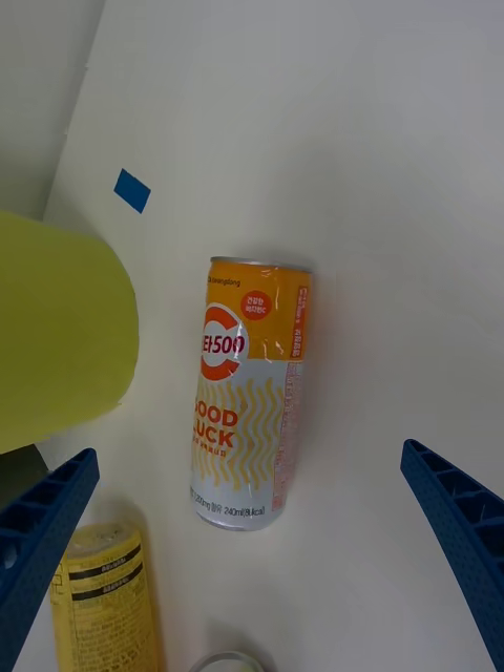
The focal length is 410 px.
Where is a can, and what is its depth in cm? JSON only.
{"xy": [250, 389], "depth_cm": 19.0}
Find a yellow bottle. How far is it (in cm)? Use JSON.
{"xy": [104, 599], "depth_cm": 26.2}
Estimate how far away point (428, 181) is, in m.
0.187
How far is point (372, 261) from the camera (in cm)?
20.3
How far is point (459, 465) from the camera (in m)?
0.185
